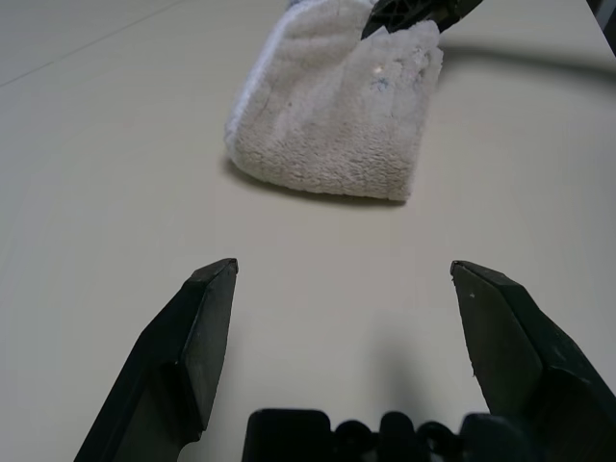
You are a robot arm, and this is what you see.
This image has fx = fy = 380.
Measured from the camera, the spot at x=269, y=157 is 233 millimeters away.
In the comparison between the spot at x=224, y=383 and the spot at x=247, y=247, the closer to the camera is the spot at x=224, y=383.
The camera is separated from the spot at x=375, y=270 by 202 millimeters.
As far as I can tell, the spot at x=538, y=199 is 239 millimeters from the camera.
The actual distance between the spot at x=224, y=383 and the spot at x=247, y=247 is close to 75 millimeters.
The distance between the lens and the spot at x=265, y=193 is 243 millimeters.
